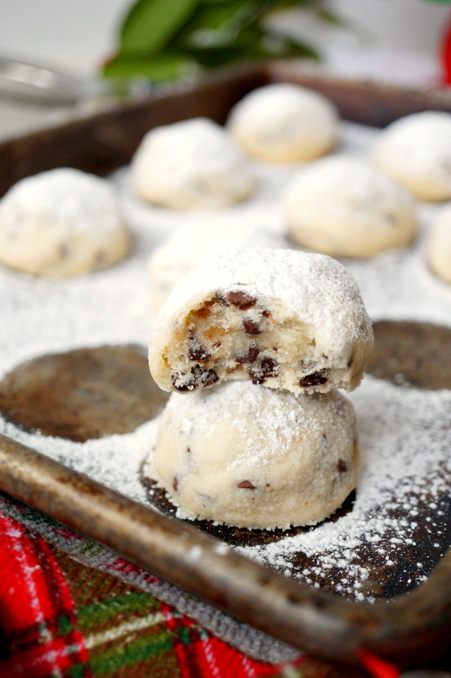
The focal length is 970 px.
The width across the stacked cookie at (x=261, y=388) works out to 3.8cm.
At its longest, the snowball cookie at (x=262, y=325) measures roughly 3.9cm.
